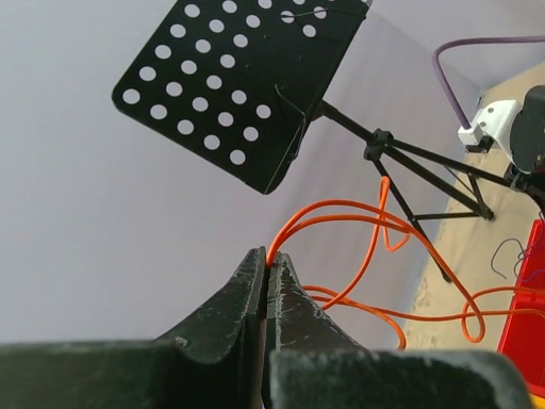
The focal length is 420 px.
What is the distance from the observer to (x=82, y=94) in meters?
0.83

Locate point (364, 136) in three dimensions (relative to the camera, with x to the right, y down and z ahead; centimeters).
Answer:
(16.2, -11.9, 72.2)

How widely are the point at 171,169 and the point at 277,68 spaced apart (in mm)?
324

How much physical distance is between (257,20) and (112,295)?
0.56 metres

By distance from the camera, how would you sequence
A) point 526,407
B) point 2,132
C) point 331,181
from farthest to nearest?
point 331,181
point 2,132
point 526,407

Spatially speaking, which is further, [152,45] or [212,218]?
[212,218]

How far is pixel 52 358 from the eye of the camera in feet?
0.12

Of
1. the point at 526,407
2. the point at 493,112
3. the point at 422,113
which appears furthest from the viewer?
the point at 422,113

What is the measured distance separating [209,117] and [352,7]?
33.0 cm

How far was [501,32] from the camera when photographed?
90.8 centimetres

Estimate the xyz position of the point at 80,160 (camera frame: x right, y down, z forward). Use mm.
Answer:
(-369, -85, 809)

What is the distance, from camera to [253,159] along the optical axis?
2.019ft

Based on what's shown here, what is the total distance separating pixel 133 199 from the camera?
825mm

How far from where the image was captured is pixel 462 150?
1.02 meters

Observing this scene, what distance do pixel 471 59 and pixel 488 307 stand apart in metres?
0.65

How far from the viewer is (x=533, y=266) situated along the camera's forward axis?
571 mm

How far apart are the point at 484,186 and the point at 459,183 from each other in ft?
0.32

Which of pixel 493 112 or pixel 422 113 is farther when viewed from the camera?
pixel 422 113

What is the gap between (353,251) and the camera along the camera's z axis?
0.93 meters

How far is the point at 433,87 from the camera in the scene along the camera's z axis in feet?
3.44

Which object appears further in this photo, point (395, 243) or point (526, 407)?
point (395, 243)

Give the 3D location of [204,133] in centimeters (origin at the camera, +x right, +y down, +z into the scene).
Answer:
(-9.8, -10.3, 60.7)

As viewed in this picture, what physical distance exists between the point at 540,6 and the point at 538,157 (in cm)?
70.4
